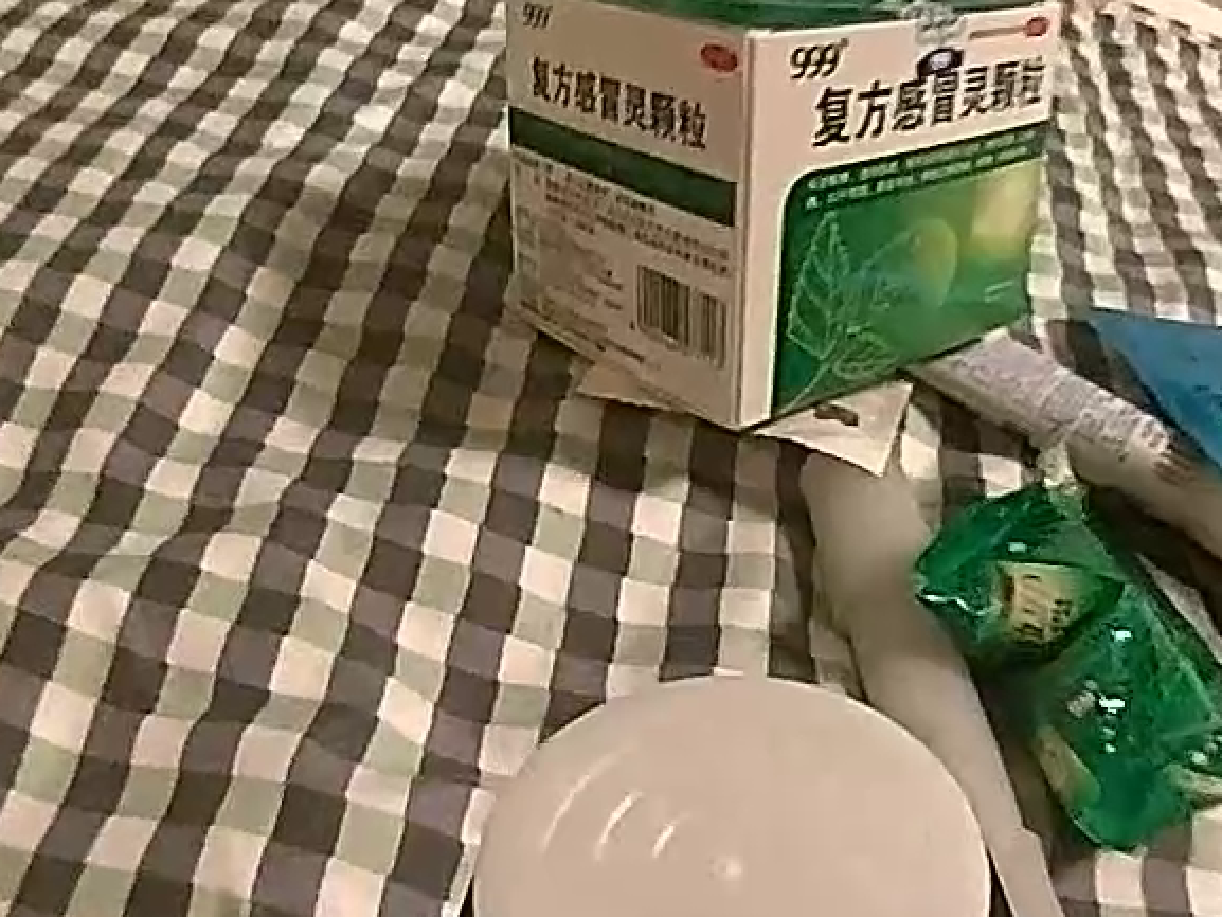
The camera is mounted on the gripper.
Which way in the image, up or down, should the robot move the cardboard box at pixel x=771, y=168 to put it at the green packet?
Down.

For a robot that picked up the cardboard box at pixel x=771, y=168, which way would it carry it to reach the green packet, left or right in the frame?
Right.

